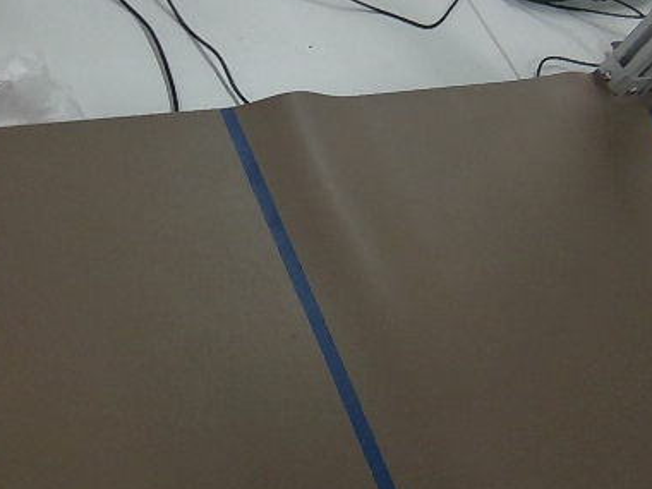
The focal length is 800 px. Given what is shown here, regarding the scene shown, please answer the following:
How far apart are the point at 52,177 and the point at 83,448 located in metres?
0.16

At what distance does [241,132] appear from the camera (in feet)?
1.77

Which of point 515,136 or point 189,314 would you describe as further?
point 515,136

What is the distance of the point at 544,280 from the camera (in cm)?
57.1

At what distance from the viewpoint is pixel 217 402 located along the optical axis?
1.437ft

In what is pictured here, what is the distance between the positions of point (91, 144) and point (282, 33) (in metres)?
0.32

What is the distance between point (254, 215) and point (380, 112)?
14.9cm

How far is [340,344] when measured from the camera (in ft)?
1.59

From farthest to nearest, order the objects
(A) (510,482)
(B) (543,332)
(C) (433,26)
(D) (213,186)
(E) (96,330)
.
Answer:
(C) (433,26)
(B) (543,332)
(D) (213,186)
(A) (510,482)
(E) (96,330)

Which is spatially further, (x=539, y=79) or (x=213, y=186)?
(x=539, y=79)

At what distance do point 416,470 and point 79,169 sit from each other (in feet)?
0.87

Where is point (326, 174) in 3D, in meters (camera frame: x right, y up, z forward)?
(0.001, 0.049, 0.549)

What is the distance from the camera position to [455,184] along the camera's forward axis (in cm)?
58.8

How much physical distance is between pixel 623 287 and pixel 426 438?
220 mm

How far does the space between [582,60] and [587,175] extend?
0.32 meters

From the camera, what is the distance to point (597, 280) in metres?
0.59

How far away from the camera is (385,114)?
0.60 m

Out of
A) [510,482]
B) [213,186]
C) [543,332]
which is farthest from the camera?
[543,332]

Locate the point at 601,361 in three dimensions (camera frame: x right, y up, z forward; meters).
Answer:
(0.187, -0.079, 0.552)

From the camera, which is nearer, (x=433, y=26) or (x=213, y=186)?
(x=213, y=186)

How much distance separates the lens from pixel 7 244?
440mm

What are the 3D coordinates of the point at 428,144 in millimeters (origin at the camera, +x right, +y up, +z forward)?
(77, 75, 599)

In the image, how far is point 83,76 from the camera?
2.129 ft
